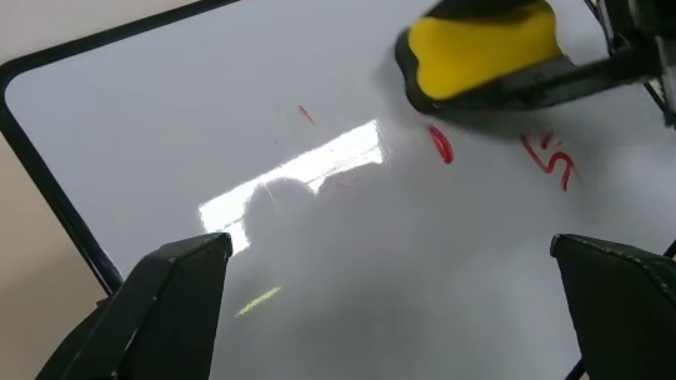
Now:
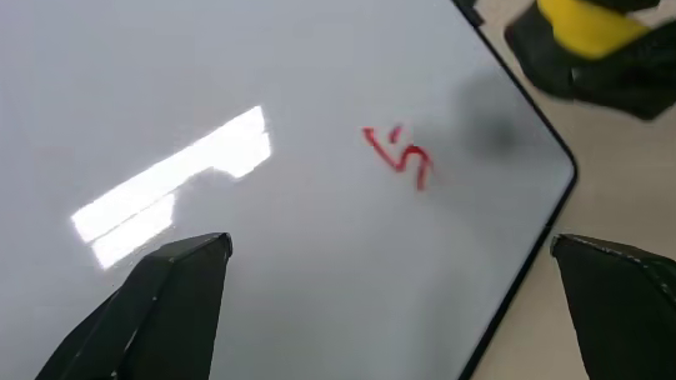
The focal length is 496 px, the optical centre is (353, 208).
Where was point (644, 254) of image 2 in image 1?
on the gripper
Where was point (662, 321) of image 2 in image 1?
on the gripper
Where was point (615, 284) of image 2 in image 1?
on the gripper
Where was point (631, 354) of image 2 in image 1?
on the gripper
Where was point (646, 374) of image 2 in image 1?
on the gripper
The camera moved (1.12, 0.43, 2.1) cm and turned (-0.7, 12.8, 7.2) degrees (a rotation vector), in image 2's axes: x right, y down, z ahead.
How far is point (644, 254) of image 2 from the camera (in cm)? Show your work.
Same point in image 1: it moves with the camera, so can't triangulate
Estimated depth ≈ 8.0 cm
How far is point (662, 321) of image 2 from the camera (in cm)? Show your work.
Same point in image 1: it moves with the camera, so can't triangulate
Estimated depth ≈ 6.9 cm
